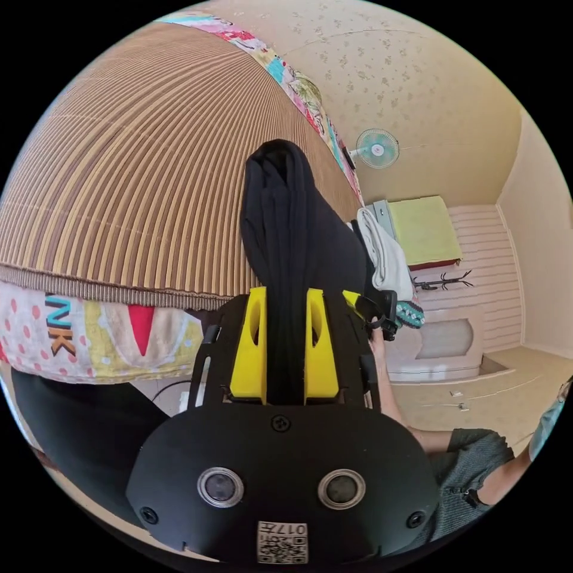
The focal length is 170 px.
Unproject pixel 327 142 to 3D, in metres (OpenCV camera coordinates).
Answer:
(0.230, -0.927, 0.787)

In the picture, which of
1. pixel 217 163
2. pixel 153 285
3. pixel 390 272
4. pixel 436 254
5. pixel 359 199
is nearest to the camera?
pixel 153 285

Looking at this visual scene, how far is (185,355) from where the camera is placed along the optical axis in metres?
0.151

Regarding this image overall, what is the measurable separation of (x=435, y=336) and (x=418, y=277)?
3.240 ft

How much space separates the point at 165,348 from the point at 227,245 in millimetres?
134

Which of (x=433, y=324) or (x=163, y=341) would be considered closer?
(x=163, y=341)

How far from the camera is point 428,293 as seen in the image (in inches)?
79.89

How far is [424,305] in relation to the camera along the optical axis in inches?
80.61

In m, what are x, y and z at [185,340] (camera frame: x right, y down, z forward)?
(-0.107, 0.049, 0.148)

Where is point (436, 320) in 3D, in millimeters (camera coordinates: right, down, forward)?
(2210, 427, 1948)

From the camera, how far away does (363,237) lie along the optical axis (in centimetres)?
70.8

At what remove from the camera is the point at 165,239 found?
129 mm

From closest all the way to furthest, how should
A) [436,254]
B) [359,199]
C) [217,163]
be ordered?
[217,163], [359,199], [436,254]

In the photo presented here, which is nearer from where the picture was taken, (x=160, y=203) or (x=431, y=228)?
(x=160, y=203)

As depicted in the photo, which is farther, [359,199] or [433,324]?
[433,324]

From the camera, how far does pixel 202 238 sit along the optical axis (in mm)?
164

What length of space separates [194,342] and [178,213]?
0.445 ft

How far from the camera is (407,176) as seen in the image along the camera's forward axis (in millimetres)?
1565

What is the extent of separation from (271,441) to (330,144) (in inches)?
53.17

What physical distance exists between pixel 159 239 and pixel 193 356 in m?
0.126

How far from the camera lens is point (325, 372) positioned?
6.8cm

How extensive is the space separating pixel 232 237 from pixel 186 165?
4.38 inches

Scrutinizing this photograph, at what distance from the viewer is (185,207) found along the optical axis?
0.147 m
